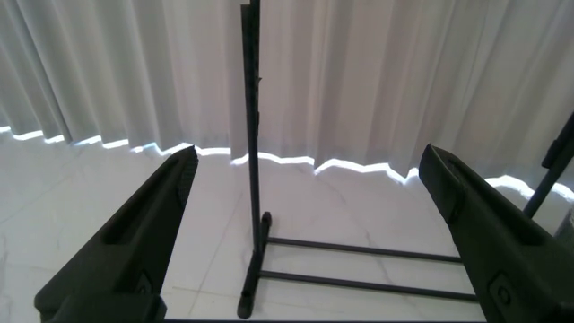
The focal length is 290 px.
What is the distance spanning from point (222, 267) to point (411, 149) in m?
0.955

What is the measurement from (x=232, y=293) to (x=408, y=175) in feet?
3.187

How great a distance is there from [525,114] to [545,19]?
378 mm

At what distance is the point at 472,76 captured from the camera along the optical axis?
1.146 m

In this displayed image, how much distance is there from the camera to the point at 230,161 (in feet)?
4.743

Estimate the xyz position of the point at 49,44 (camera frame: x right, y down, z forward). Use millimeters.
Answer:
(-1060, -530, 1277)

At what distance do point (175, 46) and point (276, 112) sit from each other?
21.03 inches

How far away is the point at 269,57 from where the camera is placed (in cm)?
125.0

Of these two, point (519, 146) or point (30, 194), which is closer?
point (30, 194)

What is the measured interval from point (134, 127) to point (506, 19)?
1651mm

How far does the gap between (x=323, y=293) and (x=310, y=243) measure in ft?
0.634

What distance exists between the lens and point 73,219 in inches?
42.49

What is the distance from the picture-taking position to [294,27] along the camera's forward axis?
1.169 metres

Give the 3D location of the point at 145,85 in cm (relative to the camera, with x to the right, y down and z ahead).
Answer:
(-65.9, -36.1, 134.3)

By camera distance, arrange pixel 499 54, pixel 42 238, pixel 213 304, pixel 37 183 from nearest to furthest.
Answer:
1. pixel 213 304
2. pixel 42 238
3. pixel 499 54
4. pixel 37 183

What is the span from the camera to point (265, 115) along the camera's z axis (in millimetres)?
1373

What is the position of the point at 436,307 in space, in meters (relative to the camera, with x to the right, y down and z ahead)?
(0.434, 0.420, 0.836)

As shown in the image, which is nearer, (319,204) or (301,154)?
(319,204)

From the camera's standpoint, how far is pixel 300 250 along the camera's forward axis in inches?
39.48

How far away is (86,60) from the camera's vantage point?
130.4 cm

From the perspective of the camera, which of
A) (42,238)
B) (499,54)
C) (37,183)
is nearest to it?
(42,238)

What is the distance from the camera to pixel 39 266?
90.8cm
